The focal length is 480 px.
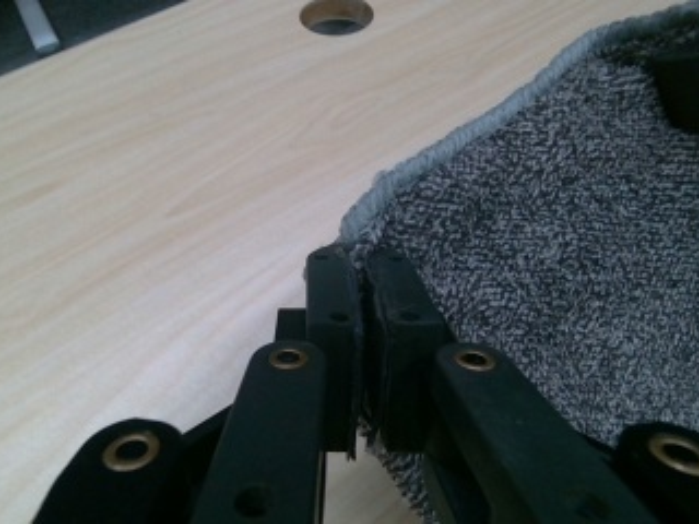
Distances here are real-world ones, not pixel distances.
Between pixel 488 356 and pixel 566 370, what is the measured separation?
0.110 meters

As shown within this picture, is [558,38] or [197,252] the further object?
[558,38]

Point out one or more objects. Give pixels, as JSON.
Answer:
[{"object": "towel", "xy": [593, 263]}]

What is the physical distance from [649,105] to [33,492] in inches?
9.28

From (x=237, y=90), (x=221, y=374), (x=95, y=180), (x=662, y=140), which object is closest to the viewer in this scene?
(x=662, y=140)

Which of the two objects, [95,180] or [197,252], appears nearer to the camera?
[197,252]

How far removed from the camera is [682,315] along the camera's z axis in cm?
17.3

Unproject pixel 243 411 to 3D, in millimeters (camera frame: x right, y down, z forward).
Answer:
(-14, 20, 61)

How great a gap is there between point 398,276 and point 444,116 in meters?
0.193

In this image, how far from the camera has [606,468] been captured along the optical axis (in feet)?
0.177

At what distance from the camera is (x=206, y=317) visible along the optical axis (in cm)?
19.7

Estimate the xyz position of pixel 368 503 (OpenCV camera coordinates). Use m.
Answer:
(0.006, 0.082, 0.161)

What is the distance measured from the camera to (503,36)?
1.002ft

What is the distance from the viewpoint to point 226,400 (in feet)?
0.585

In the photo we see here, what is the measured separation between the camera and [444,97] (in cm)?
27.3

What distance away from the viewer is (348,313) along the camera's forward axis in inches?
3.25

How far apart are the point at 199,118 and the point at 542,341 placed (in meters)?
0.209

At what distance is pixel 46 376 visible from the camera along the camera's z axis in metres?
0.181
